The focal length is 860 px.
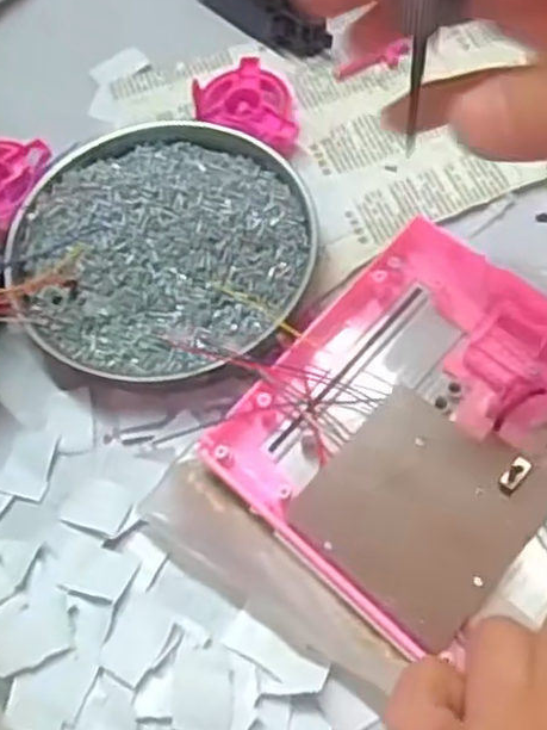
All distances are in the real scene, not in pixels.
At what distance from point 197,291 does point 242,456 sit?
9.4 centimetres

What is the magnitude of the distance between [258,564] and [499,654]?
0.102 meters

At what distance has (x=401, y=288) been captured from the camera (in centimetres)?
34.9

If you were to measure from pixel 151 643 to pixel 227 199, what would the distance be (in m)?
0.196

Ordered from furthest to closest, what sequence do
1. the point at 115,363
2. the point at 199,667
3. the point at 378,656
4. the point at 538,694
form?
1. the point at 115,363
2. the point at 199,667
3. the point at 378,656
4. the point at 538,694

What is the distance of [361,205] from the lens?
1.357 feet

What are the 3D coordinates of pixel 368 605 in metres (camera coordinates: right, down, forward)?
(0.033, 0.084, 0.298)

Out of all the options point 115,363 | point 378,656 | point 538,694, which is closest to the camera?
point 538,694

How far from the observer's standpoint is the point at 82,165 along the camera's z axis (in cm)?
41.2

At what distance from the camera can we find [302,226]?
1.274ft

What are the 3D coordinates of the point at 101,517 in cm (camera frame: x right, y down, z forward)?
(-7.0, 6.2, 35.2)

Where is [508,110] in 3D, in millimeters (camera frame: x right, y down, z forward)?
(54, -58, 194)

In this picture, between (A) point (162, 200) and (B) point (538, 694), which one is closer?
(B) point (538, 694)

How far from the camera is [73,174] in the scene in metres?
0.407

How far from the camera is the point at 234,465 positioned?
0.328 m

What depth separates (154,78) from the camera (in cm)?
45.5

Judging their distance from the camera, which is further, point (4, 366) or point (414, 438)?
point (4, 366)

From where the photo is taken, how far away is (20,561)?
347 millimetres

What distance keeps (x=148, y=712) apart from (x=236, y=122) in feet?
0.895

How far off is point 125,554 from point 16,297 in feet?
0.387

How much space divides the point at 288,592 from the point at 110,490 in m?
0.091

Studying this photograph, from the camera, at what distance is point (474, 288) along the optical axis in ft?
1.107
